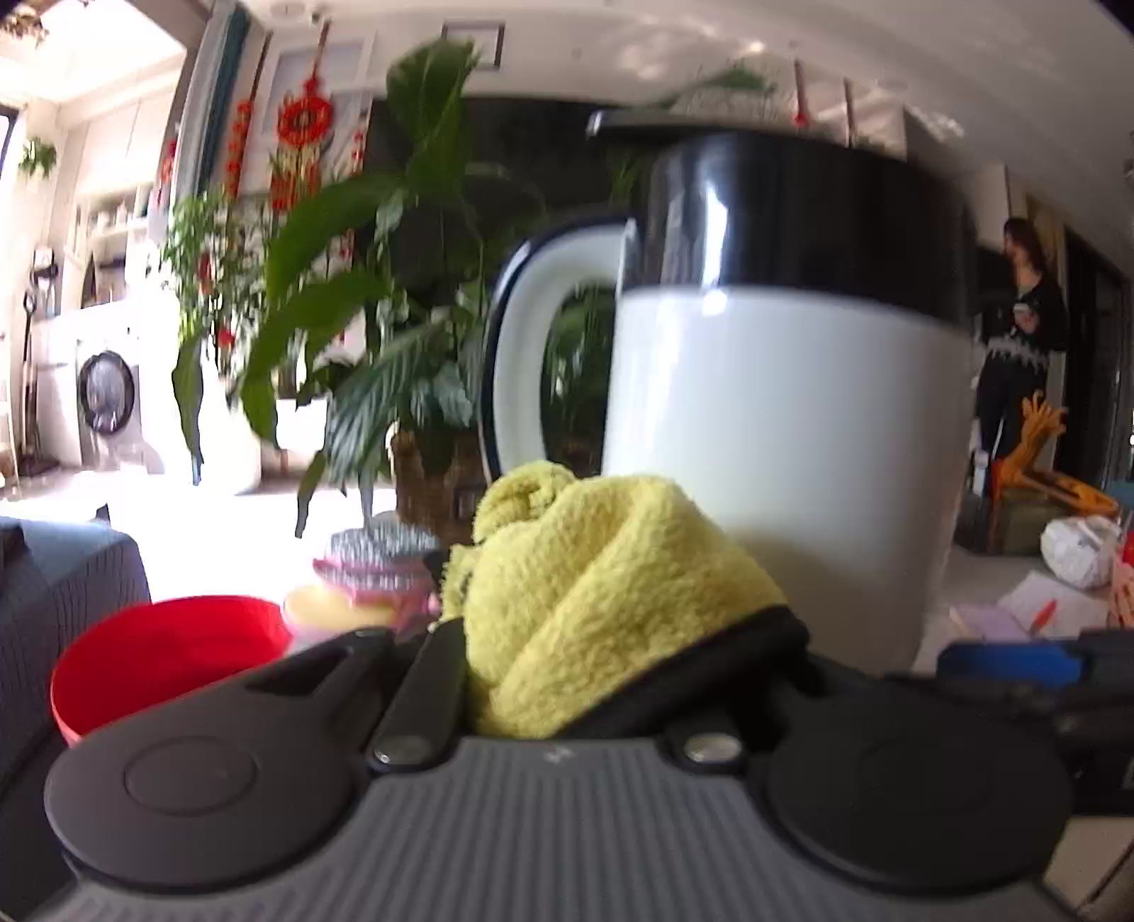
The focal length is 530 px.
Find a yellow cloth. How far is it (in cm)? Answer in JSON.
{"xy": [585, 584], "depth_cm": 7.3}
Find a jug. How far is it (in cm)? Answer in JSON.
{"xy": [793, 283], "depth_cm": 11.6}
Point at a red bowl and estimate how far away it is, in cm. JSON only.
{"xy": [143, 657], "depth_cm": 46.7}
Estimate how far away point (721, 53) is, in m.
1.94
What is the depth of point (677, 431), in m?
0.14
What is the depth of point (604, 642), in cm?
7.0
